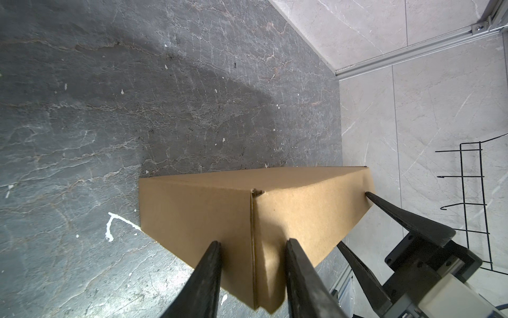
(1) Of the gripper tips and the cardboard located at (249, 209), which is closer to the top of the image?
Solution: the cardboard located at (249, 209)
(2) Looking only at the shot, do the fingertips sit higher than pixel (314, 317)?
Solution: yes
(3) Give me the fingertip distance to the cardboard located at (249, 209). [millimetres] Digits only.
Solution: 33
